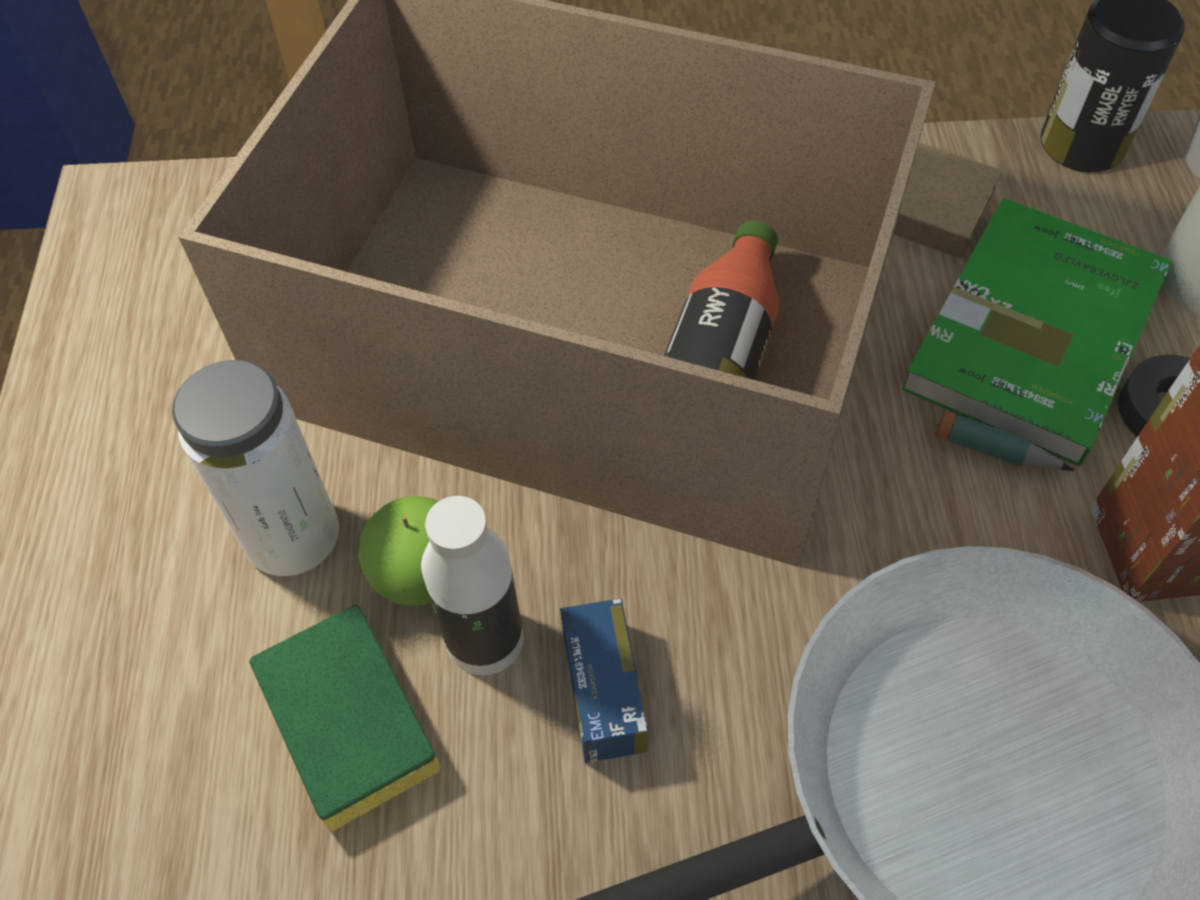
- distance camera the box @ (945, 200)
(Unit: metres) Use a full sentence.
- The box @ (945, 200) is at a depth of 0.868 metres.
- I'm trying to tell which is farther from the camera, the surface at (618, 651) or the book @ (1039, 329). Use a full sentence.
- Between the book @ (1039, 329) and the surface at (618, 651), the one that lies farther from the camera is the book @ (1039, 329).
- How far from the camera would you say the bottle @ (471, 587) is (metres)? Use a full sentence.
- The bottle @ (471, 587) sits 0.608 metres from the camera.
- What is the distance between the camera and the jar @ (256, 465) (metres)? Use a full sentence.
- From where the picture was taken, the jar @ (256, 465) is about 0.628 metres away.
- From this vantage point, how far off is the surface at (484, 210) (metres)? Use a full sentence.
- The z-distance from the camera to the surface at (484, 210) is 0.899 metres.
